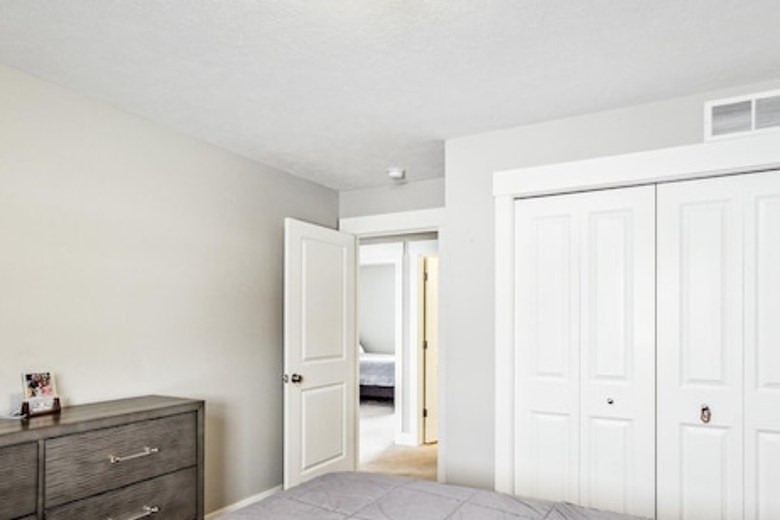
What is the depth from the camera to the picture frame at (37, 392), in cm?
218.0
